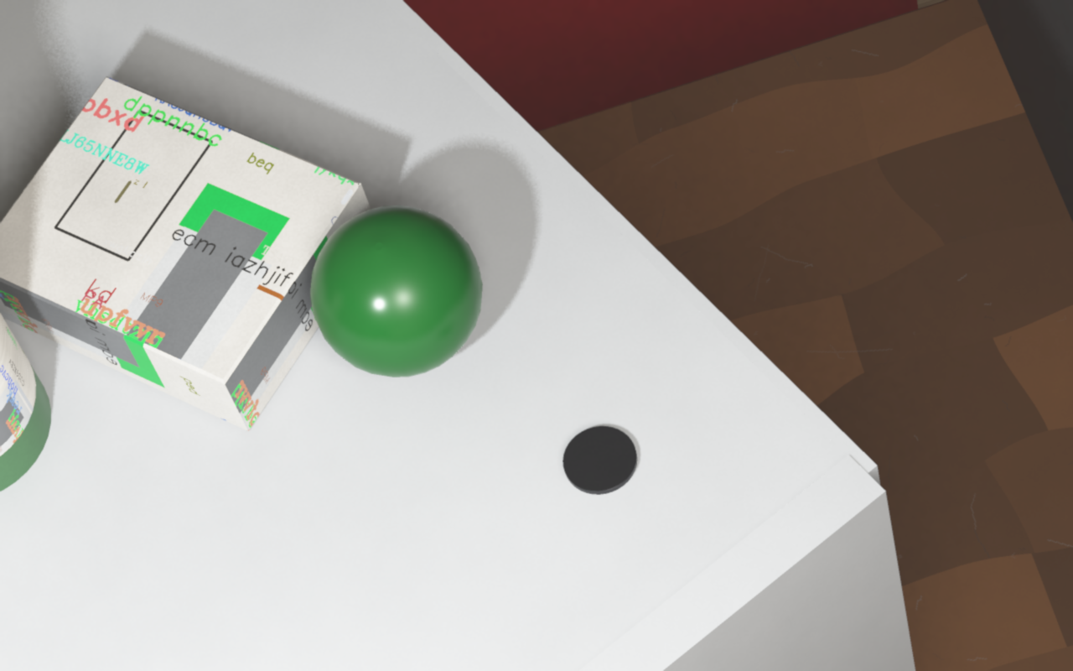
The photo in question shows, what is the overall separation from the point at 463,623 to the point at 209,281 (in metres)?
0.119

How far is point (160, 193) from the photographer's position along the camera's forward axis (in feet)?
3.043

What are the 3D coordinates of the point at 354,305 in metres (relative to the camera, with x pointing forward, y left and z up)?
(0.883, 0.048, 0.008)

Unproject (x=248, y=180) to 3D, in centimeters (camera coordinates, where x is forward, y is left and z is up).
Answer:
(92.5, 8.0, 4.3)

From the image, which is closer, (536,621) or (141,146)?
(536,621)

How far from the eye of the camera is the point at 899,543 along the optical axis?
121.8 cm

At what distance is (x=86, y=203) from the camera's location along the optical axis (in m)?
0.930

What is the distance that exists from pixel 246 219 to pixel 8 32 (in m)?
0.129

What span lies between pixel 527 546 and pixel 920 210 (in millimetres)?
443

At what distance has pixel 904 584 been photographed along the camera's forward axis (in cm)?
120.9

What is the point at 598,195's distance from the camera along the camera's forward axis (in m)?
0.937

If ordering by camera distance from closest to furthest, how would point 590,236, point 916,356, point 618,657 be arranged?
1. point 618,657
2. point 590,236
3. point 916,356

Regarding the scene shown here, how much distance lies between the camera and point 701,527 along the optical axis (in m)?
0.879

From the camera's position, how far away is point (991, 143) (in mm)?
1298

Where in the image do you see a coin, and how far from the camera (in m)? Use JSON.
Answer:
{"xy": [599, 460], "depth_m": 0.892}

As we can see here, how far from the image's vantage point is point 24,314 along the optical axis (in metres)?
0.935

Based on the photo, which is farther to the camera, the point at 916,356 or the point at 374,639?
the point at 916,356

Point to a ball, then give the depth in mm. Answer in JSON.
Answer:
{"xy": [396, 291], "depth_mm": 881}
